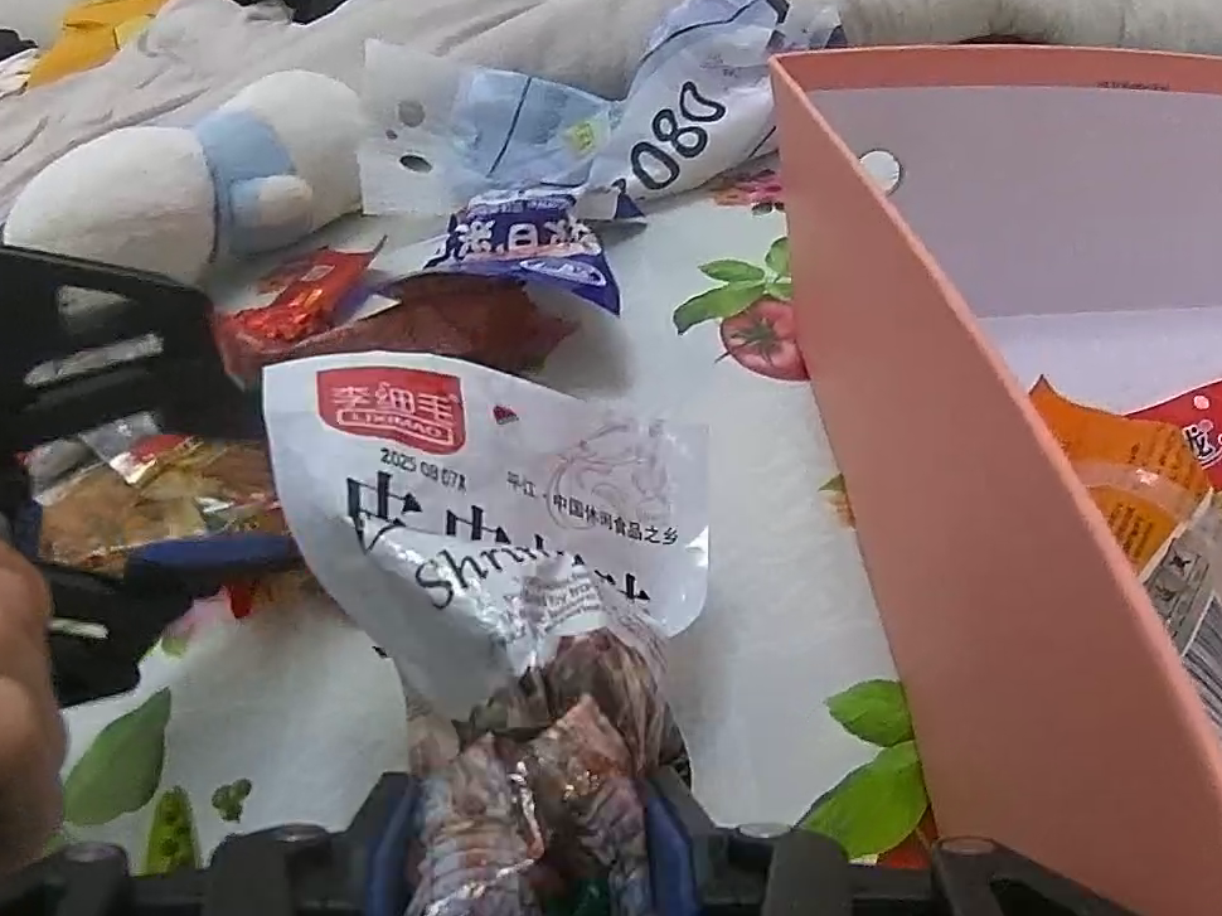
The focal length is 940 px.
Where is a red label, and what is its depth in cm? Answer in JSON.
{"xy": [412, 406], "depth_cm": 17.7}
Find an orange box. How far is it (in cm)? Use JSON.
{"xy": [1133, 229], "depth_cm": 31.0}
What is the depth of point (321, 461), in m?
0.161
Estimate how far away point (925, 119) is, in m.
0.297
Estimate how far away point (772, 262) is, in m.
0.414
